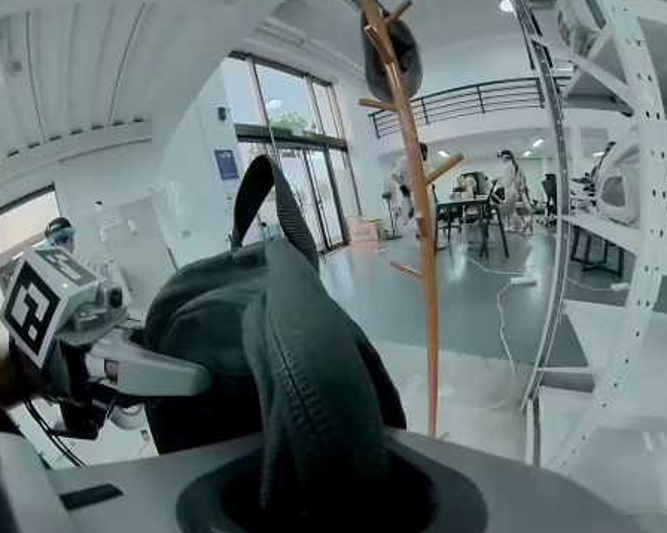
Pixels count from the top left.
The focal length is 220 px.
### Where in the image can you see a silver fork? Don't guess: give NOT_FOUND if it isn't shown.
NOT_FOUND

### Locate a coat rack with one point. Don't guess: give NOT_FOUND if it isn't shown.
(411, 145)

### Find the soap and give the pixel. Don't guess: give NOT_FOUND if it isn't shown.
NOT_FOUND

